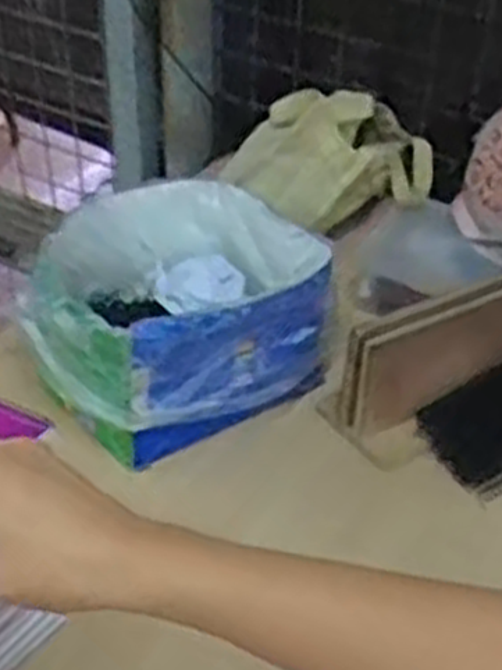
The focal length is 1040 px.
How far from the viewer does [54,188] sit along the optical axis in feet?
5.428

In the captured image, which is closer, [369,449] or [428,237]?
[369,449]

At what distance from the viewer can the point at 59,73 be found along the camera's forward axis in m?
1.551

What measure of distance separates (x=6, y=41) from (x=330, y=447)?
36.35 inches

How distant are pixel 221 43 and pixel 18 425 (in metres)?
0.889

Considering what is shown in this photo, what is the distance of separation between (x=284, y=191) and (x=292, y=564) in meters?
0.793

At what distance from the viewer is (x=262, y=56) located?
142.5 cm

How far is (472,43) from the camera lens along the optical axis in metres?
1.234

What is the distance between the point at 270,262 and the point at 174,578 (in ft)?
2.040

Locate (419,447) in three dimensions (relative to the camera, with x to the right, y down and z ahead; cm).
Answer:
(15.2, 10.2, 92.8)

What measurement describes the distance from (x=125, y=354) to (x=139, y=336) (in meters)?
0.019

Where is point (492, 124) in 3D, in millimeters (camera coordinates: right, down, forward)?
(271, -228, 1205)

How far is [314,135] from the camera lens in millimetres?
1156

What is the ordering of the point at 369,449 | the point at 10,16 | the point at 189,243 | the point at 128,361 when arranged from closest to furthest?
the point at 128,361, the point at 369,449, the point at 189,243, the point at 10,16

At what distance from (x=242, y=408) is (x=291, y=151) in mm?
360

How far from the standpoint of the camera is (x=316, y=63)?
4.560 ft

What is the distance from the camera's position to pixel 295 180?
1.175 m

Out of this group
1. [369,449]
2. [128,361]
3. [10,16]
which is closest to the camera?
[128,361]

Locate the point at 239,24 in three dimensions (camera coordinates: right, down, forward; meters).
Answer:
(-0.012, -0.386, 1.416)

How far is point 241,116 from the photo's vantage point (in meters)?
1.441

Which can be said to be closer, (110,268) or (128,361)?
(128,361)

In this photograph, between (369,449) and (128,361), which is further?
(369,449)

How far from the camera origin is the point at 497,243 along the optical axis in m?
1.155
